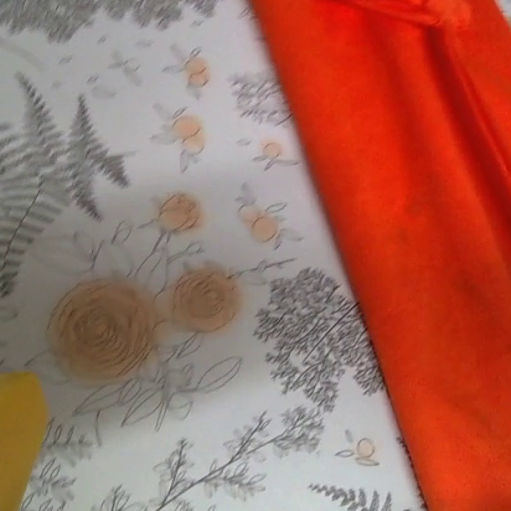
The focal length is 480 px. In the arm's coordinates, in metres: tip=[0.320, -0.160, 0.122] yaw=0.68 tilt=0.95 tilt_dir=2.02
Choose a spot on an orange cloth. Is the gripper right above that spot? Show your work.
Orange cloth: pixel (491, 263)
Spot straight below the gripper: (201, 422)
Error right in the picture ≈ 0.139 m
Error up in the picture ≈ 0.072 m
Picture right, in the arm's axes = (cos(yaw), sin(yaw)) = (cos(0.68), sin(0.68)) = (0.778, 0.629)
Picture up, in the arm's axes = (-sin(yaw), cos(yaw)) = (-0.629, 0.778)
Move = error right × picture right + error up × picture up = 0.139 × (0.778, 0.629) + 0.072 × (-0.629, 0.778) = (0.063, 0.143) m
Goal = tip + move = (0.320, -0.160) + (0.063, 0.143) = (0.383, -0.017) m
Distance to move = √(0.063² + 0.143²) = 0.156 m
Lined up (within 0.02 m)? 0.156 ≥ 0.02, so no
